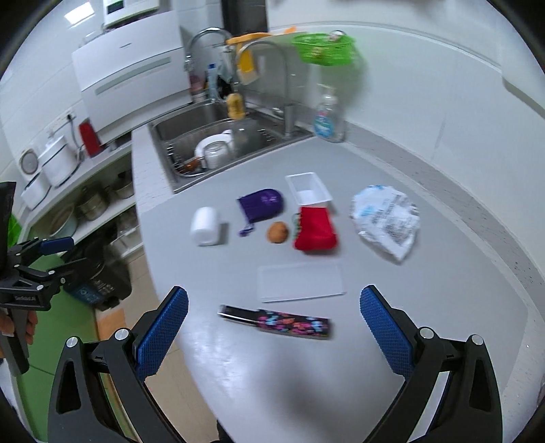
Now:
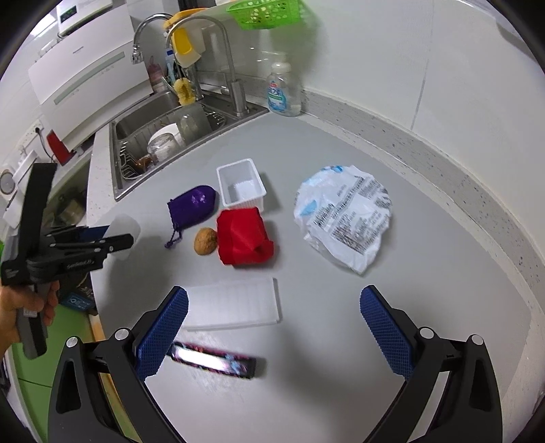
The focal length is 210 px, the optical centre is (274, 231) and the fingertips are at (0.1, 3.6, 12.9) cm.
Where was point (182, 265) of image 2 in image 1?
[258, 250]
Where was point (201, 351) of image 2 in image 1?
[284, 316]
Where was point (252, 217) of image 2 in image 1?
[326, 213]
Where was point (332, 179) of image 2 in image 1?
[378, 194]
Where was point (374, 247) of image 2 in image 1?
[409, 241]
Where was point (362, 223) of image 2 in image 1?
[401, 224]
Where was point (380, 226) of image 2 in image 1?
[414, 226]
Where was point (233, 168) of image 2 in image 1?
[299, 178]
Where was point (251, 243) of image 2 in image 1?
[328, 231]
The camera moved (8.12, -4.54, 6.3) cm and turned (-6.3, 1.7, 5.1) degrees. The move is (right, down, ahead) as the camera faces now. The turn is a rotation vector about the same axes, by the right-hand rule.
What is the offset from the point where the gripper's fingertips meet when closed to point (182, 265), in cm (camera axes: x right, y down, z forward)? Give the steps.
Same point in image 1: (258, 250)
Lens distortion: too large to triangulate
Estimated depth ≈ 24.0 cm
Right of the camera ≈ -11.5 cm
Down from the camera ≈ 4.2 cm
From the fingertips = (right, down, depth) - fingertips = (-11.5, 4.2, 24.0) - (0.1, 3.6, 12.9) = (-11.6, 0.6, 11.1) cm
Between the fingers? no
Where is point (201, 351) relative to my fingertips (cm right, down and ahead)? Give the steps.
Same point in image 1: (284, 316)
Lens distortion: too large to triangulate
Estimated depth ≈ 16.5 cm
Right of the camera ≈ -6.8 cm
Down from the camera ≈ 11.3 cm
From the fingertips = (right, down, depth) - fingertips = (-6.8, 11.3, 16.5) - (0.1, 3.6, 12.9) = (-6.9, 7.7, 3.6) cm
Between the fingers? no
